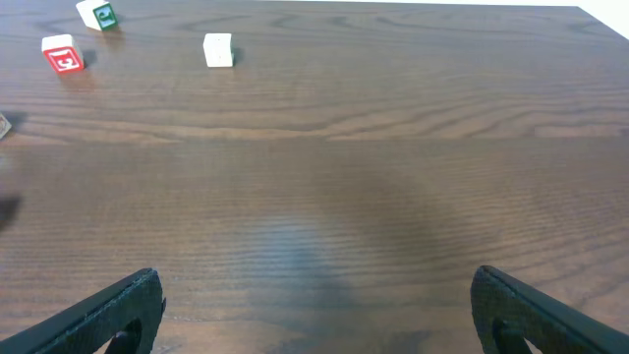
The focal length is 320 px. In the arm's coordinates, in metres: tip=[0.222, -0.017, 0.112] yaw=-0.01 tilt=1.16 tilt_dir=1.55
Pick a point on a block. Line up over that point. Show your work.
Block: pixel (60, 48)
Where the gripper would land: below the picture
Error right in the picture ≈ -0.283 m
Error up in the picture ≈ 0.306 m
Picture right, in the arm's axes = (cos(yaw), sin(yaw)) = (cos(-0.01), sin(-0.01)) = (1.000, -0.010)
Picture up, in the arm's axes = (-sin(yaw), cos(yaw)) = (0.010, 1.000)
Move = error right × picture right + error up × picture up = -0.283 × (1.000, -0.010) + 0.306 × (0.010, 1.000) = (-0.280, 0.309) m
Goal = tip + move = (0.222, -0.017) + (-0.280, 0.309) = (-0.058, 0.292) m
Length of the move = √((-0.280)² + 0.309²) = 0.417 m
Lined up before the move (within 0.02 m)? 0.417 ≥ 0.02, so no
